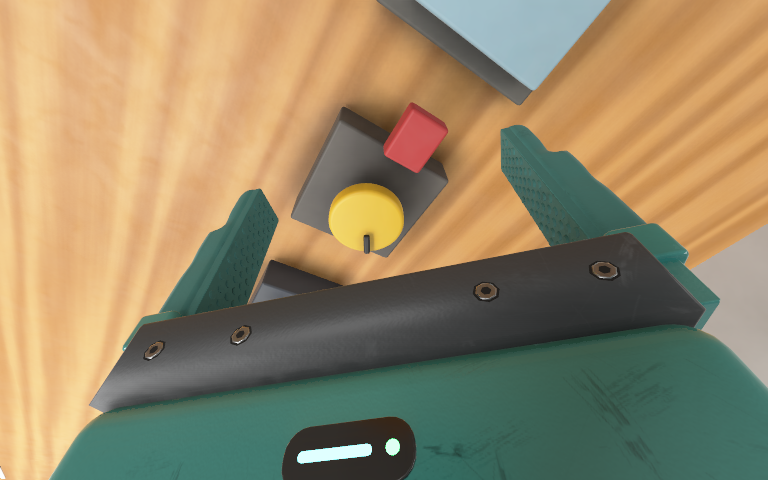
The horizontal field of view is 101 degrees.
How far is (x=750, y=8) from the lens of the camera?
26.2 centimetres

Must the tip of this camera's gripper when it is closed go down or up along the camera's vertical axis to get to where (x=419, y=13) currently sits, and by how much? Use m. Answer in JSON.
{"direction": "up", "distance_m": 0.140}

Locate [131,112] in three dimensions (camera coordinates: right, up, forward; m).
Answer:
(-0.238, 0.120, 0.301)

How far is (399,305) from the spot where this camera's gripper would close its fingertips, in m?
0.097

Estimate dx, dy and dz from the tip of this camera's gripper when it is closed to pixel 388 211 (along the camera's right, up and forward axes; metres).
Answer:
(0.006, -0.004, 0.135)

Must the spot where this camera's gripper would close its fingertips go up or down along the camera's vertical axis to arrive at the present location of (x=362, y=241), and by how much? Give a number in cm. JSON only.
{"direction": "down", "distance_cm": 3.0}

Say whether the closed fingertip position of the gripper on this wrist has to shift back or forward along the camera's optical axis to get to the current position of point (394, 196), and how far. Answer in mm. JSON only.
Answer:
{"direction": "forward", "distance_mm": 136}

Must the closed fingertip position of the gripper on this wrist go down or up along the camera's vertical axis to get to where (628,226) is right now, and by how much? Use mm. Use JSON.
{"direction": "down", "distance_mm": 26}

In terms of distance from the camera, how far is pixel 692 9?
262 millimetres

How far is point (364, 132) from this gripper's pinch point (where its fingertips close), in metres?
0.148

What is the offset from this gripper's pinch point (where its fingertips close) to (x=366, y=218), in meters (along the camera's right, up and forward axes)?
(-0.014, -0.009, 0.139)

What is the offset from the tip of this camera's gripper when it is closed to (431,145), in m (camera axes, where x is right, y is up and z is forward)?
(0.041, 0.048, 0.111)

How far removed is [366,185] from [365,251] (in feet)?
0.213

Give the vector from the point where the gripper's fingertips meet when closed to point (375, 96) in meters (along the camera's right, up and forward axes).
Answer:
(-0.006, 0.105, 0.148)

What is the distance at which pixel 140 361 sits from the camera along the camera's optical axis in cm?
6.8

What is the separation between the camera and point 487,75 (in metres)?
0.266

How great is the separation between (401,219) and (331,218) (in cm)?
6.3

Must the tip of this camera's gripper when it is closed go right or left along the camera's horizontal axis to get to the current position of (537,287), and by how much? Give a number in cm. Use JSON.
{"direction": "right", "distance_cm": 3.0}

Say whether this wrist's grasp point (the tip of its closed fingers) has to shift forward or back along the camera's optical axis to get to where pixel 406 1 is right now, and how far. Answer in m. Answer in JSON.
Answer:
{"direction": "forward", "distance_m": 0.083}
